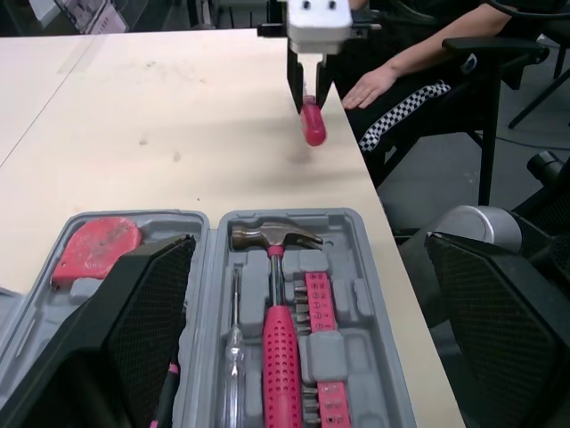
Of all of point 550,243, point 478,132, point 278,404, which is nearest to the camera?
point 278,404

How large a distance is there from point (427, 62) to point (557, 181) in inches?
16.45

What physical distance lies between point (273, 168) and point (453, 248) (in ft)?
0.951

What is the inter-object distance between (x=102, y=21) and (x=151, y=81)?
57.1 cm

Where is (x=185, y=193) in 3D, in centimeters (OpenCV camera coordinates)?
(-9.7, -2.0, 34.5)

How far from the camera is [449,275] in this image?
91mm

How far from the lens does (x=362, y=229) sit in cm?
28.5

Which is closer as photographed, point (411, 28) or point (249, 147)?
point (249, 147)

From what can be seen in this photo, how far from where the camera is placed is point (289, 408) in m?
0.192

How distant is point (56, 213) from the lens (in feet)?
1.090

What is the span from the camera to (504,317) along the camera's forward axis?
67 mm

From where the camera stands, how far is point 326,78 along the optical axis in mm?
354

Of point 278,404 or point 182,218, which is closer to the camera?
point 278,404

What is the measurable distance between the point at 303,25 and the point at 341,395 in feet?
0.794

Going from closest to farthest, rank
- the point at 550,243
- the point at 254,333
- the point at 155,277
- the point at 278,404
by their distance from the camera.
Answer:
the point at 155,277, the point at 278,404, the point at 254,333, the point at 550,243

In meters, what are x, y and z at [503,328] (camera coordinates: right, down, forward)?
(0.042, 0.022, 0.068)

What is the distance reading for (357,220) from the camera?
291 millimetres

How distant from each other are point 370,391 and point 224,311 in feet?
0.341

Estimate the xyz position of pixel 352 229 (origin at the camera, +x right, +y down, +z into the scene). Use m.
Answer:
(0.055, 0.013, 0.288)

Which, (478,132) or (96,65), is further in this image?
(478,132)

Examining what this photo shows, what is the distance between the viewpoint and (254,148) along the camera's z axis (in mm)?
393

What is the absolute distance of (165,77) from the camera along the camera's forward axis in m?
0.524

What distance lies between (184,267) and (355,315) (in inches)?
6.58
